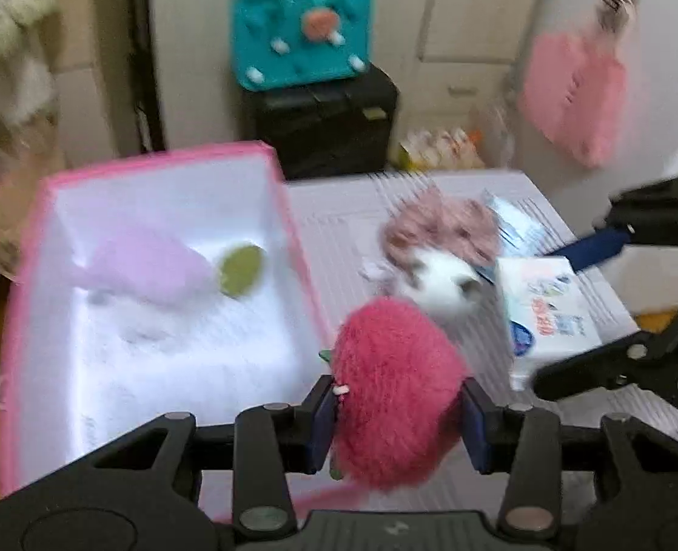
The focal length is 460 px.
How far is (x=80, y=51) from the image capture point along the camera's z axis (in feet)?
2.961

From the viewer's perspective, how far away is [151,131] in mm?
1292

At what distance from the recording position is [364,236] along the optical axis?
1.504 feet

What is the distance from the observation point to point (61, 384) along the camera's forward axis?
11.42 inches

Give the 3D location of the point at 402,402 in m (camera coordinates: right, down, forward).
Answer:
(0.018, 0.038, 0.130)

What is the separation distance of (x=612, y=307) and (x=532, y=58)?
0.871 meters

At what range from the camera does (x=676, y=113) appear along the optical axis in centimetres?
70.3

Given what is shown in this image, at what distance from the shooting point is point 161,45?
87.7 cm

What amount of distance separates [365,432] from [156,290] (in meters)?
0.224

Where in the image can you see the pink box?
[25,284]

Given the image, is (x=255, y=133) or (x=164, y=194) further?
(x=255, y=133)

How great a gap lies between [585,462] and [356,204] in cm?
42.5

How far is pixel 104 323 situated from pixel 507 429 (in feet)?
1.161

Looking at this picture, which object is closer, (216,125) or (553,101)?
(553,101)

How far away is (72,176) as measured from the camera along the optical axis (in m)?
0.328

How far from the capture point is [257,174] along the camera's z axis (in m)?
0.380

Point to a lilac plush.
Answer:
(147,269)

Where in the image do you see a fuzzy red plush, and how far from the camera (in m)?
[395,393], 0.131 m

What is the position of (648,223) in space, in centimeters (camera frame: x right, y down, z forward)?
(15.4, -2.7, 18.8)
